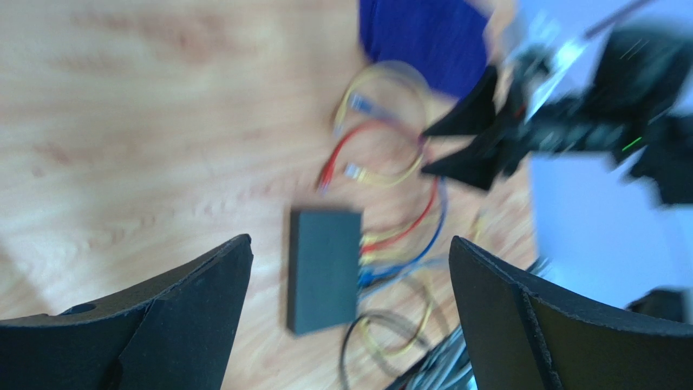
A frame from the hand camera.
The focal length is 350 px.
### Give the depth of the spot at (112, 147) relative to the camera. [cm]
33.5 cm

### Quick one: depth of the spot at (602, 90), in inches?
12.2 in

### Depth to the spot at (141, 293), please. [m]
0.083 m

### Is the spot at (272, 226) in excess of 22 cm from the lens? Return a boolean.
true

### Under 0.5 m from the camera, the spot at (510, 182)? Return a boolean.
false

